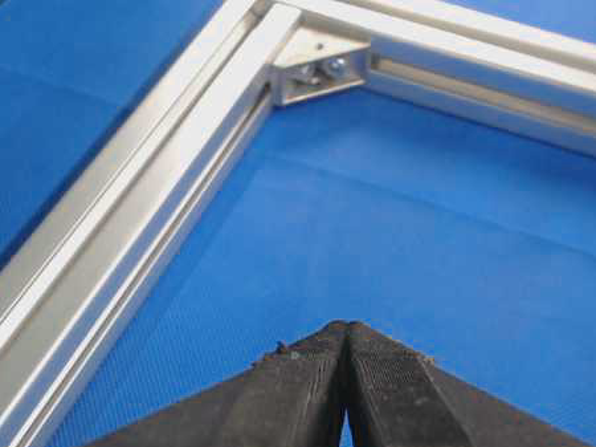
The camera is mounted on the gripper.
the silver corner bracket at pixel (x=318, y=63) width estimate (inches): 0.9
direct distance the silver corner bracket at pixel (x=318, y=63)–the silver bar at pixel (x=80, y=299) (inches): 5.4
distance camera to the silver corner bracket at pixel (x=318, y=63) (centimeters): 31.3
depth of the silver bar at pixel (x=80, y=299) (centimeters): 22.8
